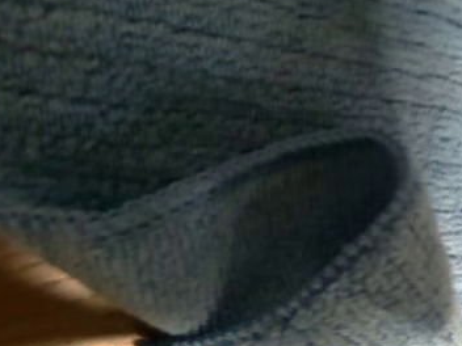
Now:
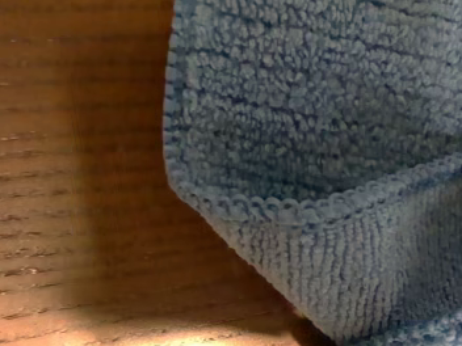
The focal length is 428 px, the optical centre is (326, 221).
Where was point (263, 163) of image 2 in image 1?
[71, 158]
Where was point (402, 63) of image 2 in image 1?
[216, 46]
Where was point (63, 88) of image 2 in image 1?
out of view
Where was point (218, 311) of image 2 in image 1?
[49, 323]
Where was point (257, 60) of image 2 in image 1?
[42, 46]
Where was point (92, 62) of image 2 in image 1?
out of view
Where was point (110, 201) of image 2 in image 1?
out of view
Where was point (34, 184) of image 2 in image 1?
out of view
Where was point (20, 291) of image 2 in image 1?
out of view
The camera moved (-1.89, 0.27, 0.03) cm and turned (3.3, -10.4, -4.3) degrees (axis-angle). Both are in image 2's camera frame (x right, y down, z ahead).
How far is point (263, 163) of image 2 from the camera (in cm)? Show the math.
Same point in image 1: (71, 158)
Lens distortion: small
With the camera's turn undone = (71, 158) rotated by (-3.3, 10.4, 4.3) degrees = (172, 173)
Shift in x = 172 - 263 = -91 px
Pixels from centre = 172 - 326 = -154 px
Depth = (focal length · move right - pixels from centre · move ahead) / shift = (428 · (-1.89) - (-154) · 0.03) / (-91) = (-808.92 - (-4.62)) / (-91) = -804.3 / (-91) = 8.8 cm
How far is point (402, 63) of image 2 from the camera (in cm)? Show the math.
Same point in image 1: (216, 46)
Lens distortion: small
With the camera's turn undone = (216, 46) rotated by (-3.3, 10.4, 4.3) degrees = (309, 74)
Shift in x = 309 - 402 = -93 px
Pixels from centre = 309 - 326 = -17 px
Depth = (focal length · move right - pixels from centre · move ahead) / shift = (428 · (-1.89) - (-17) · 0.03) / (-93) = (-808.92 - (-0.51)) / (-93) = -808.41 / (-93) = 8.7 cm
